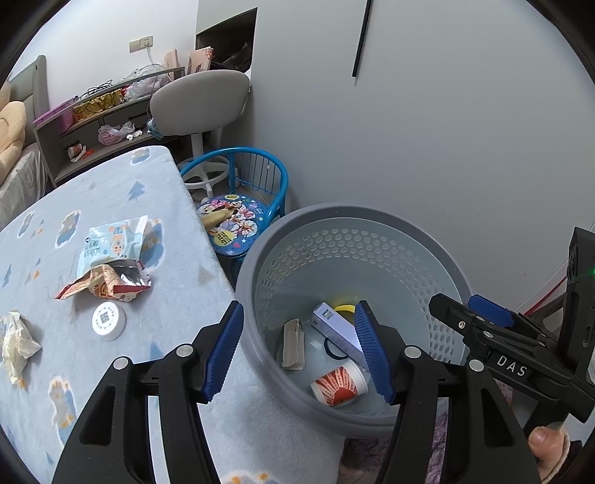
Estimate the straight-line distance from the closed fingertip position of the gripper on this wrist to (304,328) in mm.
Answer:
301

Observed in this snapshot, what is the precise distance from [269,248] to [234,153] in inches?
23.05

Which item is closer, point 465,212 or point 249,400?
point 249,400

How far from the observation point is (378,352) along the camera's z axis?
83mm

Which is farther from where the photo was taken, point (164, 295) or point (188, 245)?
point (188, 245)

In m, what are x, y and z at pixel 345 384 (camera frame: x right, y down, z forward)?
(0.073, 0.204, 0.311)

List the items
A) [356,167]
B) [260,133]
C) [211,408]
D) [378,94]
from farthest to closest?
[260,133]
[356,167]
[378,94]
[211,408]

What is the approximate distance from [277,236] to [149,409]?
211 mm

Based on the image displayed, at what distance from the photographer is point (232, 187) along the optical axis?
2.580ft

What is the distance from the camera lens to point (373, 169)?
16.99 inches

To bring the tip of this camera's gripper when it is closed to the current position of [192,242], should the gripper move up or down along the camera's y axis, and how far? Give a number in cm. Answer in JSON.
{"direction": "up", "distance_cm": 4.8}

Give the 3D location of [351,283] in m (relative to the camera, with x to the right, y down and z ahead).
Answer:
(0.088, 0.050, 0.373)

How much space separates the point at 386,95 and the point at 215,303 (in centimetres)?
43.2

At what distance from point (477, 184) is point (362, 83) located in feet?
0.948

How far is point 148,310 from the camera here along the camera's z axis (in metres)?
0.182

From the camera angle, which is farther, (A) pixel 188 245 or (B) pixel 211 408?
(A) pixel 188 245

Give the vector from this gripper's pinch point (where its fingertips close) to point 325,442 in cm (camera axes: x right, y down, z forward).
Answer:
(2.1, 11.0, 0.0)

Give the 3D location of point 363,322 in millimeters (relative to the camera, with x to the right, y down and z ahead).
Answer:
(32, 34, 106)

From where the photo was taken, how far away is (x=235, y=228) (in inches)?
25.05

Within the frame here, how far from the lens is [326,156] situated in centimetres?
53.0

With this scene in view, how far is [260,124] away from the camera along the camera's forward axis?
719 millimetres

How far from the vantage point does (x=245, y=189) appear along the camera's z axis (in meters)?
0.884

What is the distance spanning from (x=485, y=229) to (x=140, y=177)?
0.596 meters

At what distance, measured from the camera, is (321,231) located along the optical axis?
291 millimetres

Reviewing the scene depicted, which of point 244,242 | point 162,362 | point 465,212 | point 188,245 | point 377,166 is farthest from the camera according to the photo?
point 244,242

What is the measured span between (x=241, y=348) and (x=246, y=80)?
0.828 m

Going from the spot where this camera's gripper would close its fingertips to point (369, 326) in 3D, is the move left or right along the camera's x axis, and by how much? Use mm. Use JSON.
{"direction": "right", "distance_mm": 32}
